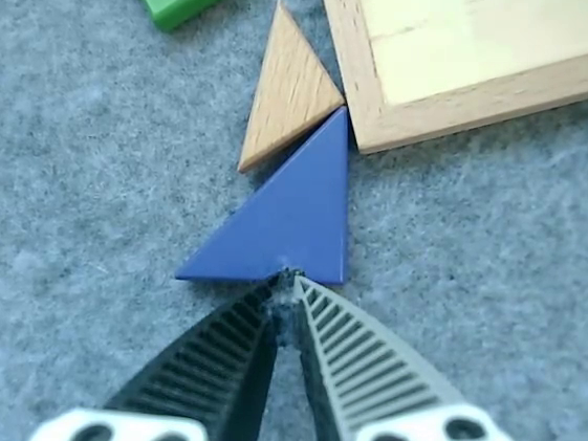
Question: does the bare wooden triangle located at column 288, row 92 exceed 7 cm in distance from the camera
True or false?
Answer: true

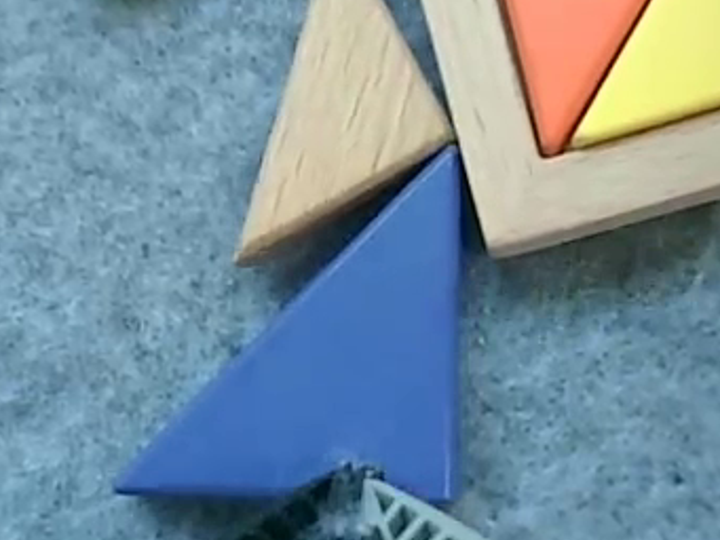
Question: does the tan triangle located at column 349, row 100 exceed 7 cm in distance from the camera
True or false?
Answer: true

